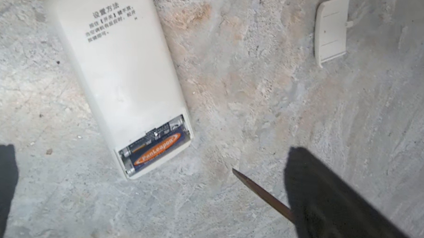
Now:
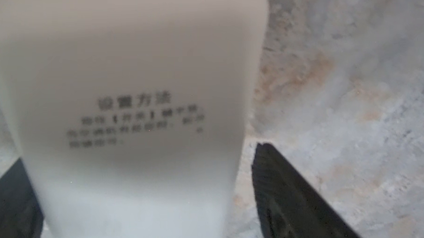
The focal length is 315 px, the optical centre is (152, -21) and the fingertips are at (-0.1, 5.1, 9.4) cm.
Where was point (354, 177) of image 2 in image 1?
[241, 82]
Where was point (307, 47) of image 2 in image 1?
out of view
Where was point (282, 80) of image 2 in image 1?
[192, 17]
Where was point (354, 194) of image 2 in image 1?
[245, 95]
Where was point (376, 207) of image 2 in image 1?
[261, 107]
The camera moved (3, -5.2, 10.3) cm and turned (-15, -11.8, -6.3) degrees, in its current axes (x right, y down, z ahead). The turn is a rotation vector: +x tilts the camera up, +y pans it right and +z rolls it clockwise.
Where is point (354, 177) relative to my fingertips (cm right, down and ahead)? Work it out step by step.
Same point in image 1: (241, 82)
Lens distortion: small
Without the rotation = (241, 82) rotated by (15, 11.8, 6.3) degrees = (301, 13)
Shift in y = 13 - 177 = -164 px
Pixels from centre = 13 - (-21) = 34 px
Depth = (focal length * move down - pixels from centre * move ahead) / shift = (315 * (-5.2) - 34 * 10.3) / (-164) = (-1638 - 350.2) / (-164) = -1988.2 / (-164) = 12.1 cm
Right of the camera: about 7.8 cm
Down from the camera: about 7.1 cm
From the fingertips = (right, down, depth) - fingertips = (7.8, 7.1, 12.1) - (-0.1, 5.1, 9.4) = (7.9, 2.0, 2.7) cm
Between the fingers? no
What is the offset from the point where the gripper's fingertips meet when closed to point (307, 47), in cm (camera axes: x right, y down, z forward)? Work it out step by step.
Same point in image 1: out of view, so can't triangulate
Depth by eye: about 8.7 cm
Right of the camera: about 4.3 cm
Down from the camera: about 1.7 cm
From the fingertips = (right, down, depth) - fingertips = (4.3, 1.7, 8.7) - (-0.1, 5.1, 9.4) = (4.4, -3.4, -0.7) cm
Between the fingers? no
